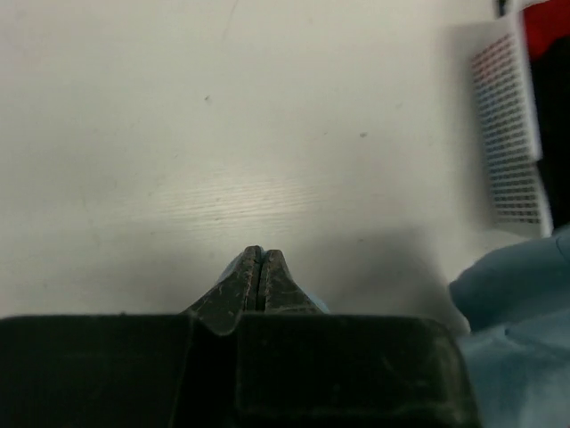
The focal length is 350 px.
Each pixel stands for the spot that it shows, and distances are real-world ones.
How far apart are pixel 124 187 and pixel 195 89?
133mm

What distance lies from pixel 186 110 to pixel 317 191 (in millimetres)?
180

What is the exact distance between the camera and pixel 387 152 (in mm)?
469

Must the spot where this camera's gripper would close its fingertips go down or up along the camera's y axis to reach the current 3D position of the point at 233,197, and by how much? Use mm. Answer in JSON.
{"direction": "up", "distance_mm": 40}

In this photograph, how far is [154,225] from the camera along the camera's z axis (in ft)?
1.23

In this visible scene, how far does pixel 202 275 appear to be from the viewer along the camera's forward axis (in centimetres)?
39.1

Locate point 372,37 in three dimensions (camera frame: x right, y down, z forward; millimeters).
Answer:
(126, -241, 463)

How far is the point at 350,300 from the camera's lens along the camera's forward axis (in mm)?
449

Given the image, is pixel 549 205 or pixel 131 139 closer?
pixel 131 139

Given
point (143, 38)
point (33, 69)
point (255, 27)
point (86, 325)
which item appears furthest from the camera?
point (255, 27)

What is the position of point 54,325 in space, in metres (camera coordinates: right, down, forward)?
(-0.023, 0.011, 0.035)

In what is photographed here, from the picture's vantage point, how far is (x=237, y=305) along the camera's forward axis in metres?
0.09

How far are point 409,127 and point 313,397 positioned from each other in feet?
1.65

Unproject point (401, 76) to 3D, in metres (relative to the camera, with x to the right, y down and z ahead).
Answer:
(0.169, -0.194, 0.477)

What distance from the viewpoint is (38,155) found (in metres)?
0.34

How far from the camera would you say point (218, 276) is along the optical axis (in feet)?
1.30

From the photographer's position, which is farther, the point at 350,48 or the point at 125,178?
the point at 350,48

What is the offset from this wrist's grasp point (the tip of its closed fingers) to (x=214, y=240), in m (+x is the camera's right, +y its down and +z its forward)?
(-0.067, 0.009, 0.245)

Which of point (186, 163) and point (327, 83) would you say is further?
point (327, 83)

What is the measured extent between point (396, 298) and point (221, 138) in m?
0.31

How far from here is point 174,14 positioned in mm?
382

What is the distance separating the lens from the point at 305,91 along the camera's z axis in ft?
1.42

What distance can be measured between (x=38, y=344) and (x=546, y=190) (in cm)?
52.0

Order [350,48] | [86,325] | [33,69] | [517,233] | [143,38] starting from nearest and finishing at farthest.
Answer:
[86,325]
[33,69]
[143,38]
[350,48]
[517,233]

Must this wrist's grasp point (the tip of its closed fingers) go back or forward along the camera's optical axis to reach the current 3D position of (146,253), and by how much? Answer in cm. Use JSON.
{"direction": "forward", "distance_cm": 22.2}

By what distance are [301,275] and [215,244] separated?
0.11 m

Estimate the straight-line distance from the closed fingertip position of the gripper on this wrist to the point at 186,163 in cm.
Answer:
26.6
